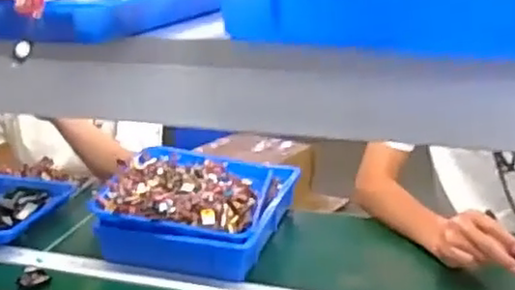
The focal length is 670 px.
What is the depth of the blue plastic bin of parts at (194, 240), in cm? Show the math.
Opposite edges: (93, 200), (278, 228)
Real size ≈ 31.1 cm
Size in the image = sqrt((278 - 93)^2 + (228 - 200)^2) = 187 px
Distance from the camera = focal length * real size / size in the image = 670 * 31.1 / 187 = 111.4 cm
